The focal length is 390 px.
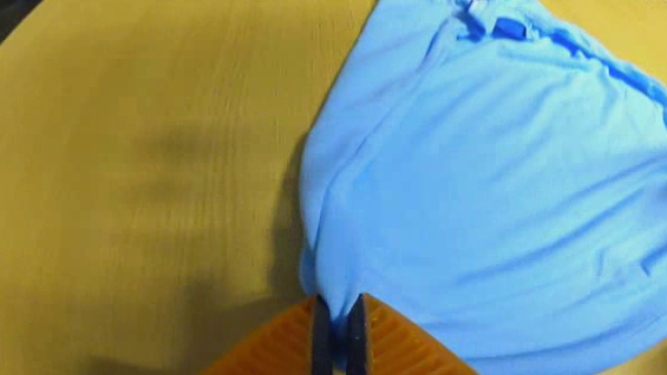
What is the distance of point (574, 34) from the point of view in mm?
285

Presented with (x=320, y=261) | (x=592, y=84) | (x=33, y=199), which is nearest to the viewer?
(x=320, y=261)

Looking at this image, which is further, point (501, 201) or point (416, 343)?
point (501, 201)

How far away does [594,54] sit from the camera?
0.278m

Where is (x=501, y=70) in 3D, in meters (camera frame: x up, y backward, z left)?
(0.103, -0.268, -0.135)

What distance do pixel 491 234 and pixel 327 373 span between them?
137 millimetres

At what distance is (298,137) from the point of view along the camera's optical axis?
0.234 metres

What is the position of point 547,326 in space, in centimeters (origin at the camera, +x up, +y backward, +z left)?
(-9.0, -16.8, -11.2)

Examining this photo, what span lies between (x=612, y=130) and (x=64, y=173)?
40.6 cm

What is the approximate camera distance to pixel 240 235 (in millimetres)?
197

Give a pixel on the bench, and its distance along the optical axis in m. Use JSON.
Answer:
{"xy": [85, 171], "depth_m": 0.212}

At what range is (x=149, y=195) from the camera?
0.679 feet

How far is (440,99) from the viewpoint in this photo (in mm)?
248

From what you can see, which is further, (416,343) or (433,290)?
(433,290)

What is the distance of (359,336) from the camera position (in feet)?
0.393

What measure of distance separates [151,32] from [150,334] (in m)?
0.294

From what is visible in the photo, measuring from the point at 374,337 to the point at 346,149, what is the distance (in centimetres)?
12.9

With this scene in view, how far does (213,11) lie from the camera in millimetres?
319
